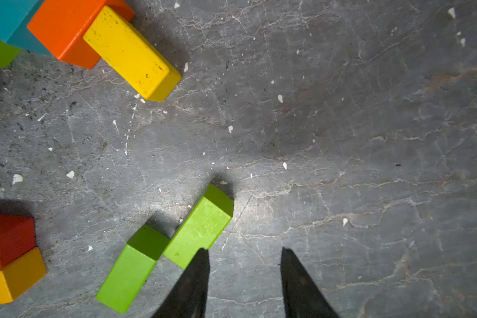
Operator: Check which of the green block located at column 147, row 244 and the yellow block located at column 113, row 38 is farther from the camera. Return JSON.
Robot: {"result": "green block"}
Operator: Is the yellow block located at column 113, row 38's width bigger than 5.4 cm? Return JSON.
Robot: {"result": false}
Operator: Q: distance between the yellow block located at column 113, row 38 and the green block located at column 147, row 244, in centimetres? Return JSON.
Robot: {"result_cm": 15.4}
